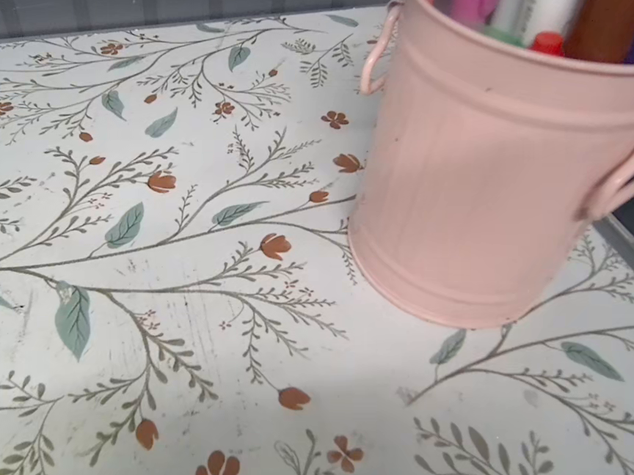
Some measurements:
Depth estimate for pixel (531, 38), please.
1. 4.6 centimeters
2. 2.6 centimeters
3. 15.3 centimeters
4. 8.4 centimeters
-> 3
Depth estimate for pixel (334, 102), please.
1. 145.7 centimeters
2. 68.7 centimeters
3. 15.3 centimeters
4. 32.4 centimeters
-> 4
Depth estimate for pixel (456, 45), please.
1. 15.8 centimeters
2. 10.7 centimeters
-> 1
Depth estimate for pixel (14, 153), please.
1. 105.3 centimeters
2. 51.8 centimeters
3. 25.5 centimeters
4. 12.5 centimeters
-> 3
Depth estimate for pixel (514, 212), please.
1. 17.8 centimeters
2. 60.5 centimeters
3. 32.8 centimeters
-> 1
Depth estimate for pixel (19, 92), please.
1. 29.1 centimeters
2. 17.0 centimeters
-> 1
